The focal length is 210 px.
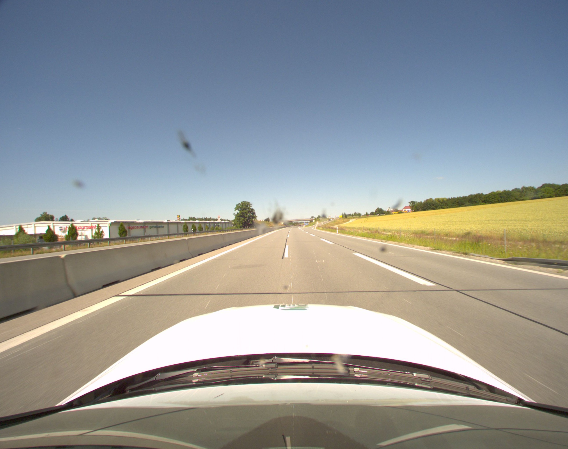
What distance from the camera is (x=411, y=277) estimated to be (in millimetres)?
5958

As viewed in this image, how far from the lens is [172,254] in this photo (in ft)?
31.1

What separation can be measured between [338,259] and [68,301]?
842cm

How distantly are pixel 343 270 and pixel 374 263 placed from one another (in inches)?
76.2

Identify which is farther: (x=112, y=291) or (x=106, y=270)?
(x=106, y=270)

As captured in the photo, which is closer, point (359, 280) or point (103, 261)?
point (359, 280)

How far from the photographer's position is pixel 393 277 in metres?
5.96

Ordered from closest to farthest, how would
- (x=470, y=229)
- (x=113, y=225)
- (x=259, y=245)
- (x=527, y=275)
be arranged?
(x=527, y=275)
(x=259, y=245)
(x=470, y=229)
(x=113, y=225)

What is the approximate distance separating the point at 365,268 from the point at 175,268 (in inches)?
266

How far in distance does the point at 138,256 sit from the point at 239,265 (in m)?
3.49

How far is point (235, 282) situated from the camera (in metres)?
5.75

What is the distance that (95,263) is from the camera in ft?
18.9

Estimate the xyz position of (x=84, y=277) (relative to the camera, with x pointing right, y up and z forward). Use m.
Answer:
(-5.16, -1.36, 5.39)

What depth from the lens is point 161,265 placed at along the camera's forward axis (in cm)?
838

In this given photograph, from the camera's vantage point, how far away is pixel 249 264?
27.4 ft

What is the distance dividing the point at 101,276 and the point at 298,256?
7051 millimetres

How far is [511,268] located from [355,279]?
18.0ft

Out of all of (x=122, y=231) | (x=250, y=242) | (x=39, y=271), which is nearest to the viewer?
(x=39, y=271)

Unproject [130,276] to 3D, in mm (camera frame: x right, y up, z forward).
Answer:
(-4961, -1664, 6687)

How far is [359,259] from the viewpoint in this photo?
909 centimetres

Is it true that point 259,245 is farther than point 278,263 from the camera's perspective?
Yes

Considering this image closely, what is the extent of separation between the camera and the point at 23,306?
159 inches

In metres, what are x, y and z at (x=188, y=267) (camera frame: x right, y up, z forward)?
(-3.74, -1.64, 7.96)
